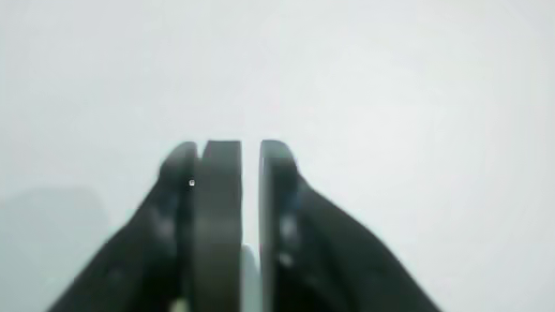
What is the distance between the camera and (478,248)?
18.6 centimetres

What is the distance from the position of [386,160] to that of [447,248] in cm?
3.4

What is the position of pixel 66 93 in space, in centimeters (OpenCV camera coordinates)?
(-7.0, -2.0, 20.0)

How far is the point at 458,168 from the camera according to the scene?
190 millimetres

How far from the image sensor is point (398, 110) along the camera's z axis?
194 mm

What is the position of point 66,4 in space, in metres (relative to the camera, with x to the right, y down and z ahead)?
(-0.070, -0.050, 0.203)

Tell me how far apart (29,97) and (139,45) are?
4.1 cm

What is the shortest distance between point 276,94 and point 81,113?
0.07m

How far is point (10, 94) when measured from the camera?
200 mm

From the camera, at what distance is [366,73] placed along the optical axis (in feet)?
0.64

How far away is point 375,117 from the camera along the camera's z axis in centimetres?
19.4

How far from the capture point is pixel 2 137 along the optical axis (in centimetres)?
19.9

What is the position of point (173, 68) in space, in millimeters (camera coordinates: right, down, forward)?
(-35, -28, 199)

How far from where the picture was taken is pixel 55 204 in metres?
0.20

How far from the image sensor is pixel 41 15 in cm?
20.3
